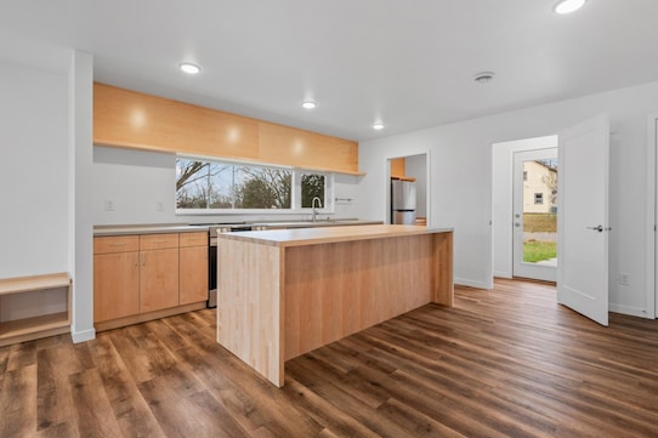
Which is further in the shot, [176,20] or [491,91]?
[491,91]

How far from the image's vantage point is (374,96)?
377 cm

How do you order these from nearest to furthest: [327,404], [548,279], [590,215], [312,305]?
[327,404] → [312,305] → [590,215] → [548,279]

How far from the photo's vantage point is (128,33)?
94.9 inches

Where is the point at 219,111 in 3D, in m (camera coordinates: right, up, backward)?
(-1.43, 1.41, -4.22)

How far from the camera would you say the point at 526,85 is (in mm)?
3377

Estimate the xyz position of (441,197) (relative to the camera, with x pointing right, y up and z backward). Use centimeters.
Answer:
(174, 34, -504)

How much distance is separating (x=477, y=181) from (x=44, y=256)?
16.9 feet

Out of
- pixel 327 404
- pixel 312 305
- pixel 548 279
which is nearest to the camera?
pixel 327 404

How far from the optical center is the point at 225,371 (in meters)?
2.29

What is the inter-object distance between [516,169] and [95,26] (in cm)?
590

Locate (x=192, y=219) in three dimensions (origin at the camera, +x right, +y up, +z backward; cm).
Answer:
(-175, 0, -419)

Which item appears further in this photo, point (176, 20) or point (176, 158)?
point (176, 158)

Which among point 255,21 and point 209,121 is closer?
point 255,21

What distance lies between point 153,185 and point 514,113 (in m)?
4.64

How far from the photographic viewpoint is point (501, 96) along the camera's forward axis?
12.2ft

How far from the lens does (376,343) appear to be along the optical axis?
2.77 meters

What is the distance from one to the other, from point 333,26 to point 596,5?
1.68 meters

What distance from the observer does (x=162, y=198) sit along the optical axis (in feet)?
12.8

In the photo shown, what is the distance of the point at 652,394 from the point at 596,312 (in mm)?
1453

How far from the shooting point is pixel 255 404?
6.26ft

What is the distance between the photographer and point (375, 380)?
218 cm

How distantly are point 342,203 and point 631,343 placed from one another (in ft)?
14.1
